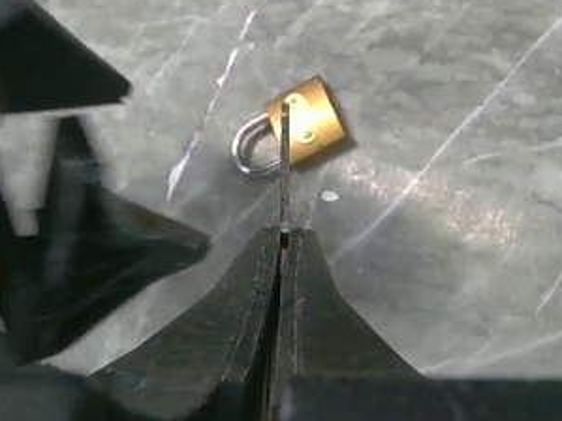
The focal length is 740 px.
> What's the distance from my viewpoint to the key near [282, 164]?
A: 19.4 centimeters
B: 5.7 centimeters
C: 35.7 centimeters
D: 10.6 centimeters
C
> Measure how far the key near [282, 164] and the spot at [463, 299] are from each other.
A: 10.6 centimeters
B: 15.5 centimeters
A
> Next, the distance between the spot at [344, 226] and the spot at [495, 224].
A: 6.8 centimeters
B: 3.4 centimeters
A
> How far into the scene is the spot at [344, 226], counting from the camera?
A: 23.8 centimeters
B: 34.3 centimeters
B
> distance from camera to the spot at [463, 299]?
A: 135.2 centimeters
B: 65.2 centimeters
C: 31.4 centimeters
C
